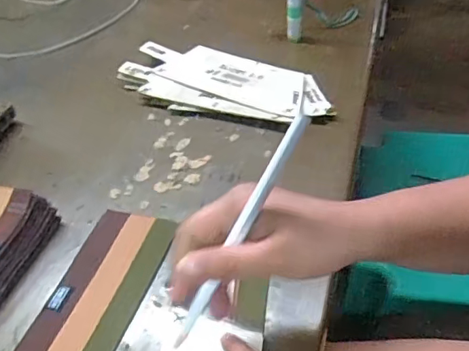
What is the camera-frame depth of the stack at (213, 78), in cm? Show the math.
Opposite edges: (118, 76), (332, 105)
Real span across the line of sight: about 25.7 cm
Span in the image = sqrt((332 - 118)^2 + (105 - 76)^2) = 216 px
Focal length: about 490 px
Distance from the camera = focal length * real span / span in the image = 490 * 25.7 / 216 = 58.3 cm
